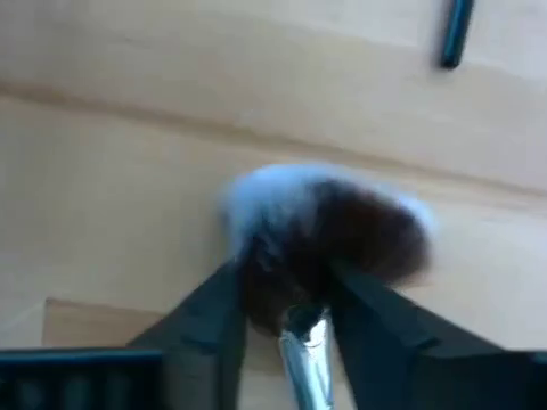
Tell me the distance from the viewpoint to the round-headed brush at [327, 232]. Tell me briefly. The distance between the lens and the round-headed brush at [327, 232] is 9.1 cm.
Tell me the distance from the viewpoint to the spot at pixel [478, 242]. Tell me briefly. Seen from the camera, the spot at pixel [478, 242] lies at a depth of 10.3 cm.
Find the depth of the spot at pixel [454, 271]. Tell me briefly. Along the camera's viewing axis, the spot at pixel [454, 271] is 10.4 cm out.
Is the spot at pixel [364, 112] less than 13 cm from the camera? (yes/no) yes
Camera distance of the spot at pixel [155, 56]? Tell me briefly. Seen from the camera, the spot at pixel [155, 56] lies at a depth of 8.9 cm.
